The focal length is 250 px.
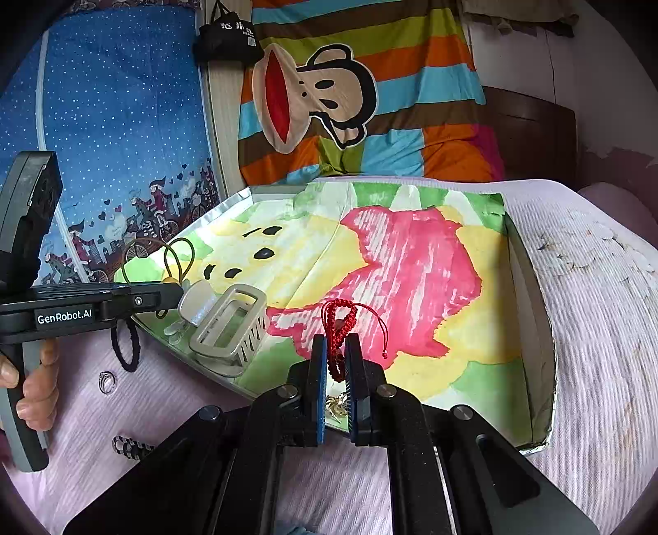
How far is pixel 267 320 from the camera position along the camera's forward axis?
18.4 cm

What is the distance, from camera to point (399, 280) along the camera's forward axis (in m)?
0.21

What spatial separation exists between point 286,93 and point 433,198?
121.4 cm

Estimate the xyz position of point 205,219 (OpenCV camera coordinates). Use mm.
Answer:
(-162, -74, 293)

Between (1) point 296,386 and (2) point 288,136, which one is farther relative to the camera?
(2) point 288,136

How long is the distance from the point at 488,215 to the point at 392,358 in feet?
0.62

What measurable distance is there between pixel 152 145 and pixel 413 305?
40.27 inches

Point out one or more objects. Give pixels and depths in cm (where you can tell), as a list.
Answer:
- black hair tie (126, 346)
- silver ring (107, 381)
- red braided cord bracelet (339, 317)
- striped monkey blanket (350, 103): 109.3 cm
- black-and-white striped clip (130, 447)

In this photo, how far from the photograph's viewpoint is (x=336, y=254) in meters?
0.25

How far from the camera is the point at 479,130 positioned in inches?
36.50

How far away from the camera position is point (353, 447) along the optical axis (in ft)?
0.36

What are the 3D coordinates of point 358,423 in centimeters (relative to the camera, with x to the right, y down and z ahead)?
(0.8, 4.3, 6.5)

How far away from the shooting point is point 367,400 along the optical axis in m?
0.07

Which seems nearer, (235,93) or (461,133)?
(461,133)

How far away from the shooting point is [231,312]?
0.17 meters

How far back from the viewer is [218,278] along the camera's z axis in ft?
0.78

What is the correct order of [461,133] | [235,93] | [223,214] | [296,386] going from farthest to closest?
[235,93] > [461,133] > [223,214] > [296,386]

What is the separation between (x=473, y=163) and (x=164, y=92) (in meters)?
1.31
